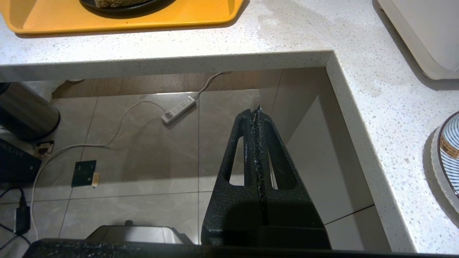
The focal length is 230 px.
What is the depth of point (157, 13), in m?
0.41
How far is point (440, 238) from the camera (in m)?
0.23
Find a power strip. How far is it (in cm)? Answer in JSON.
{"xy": [185, 105], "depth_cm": 130.5}
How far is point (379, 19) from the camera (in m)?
0.41
